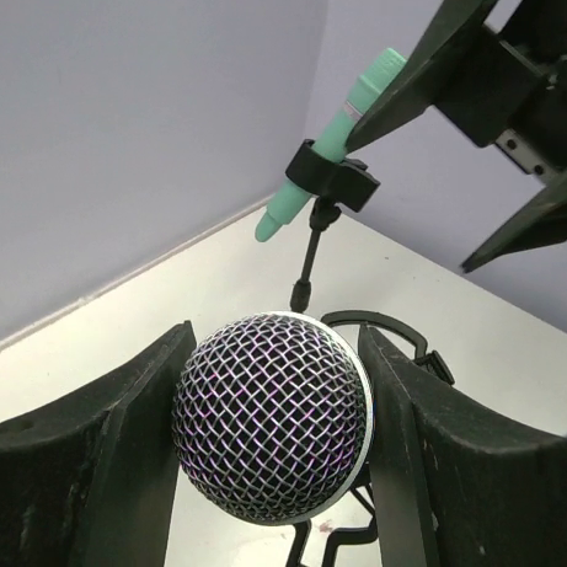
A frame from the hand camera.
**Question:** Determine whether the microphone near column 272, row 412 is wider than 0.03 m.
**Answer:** Yep

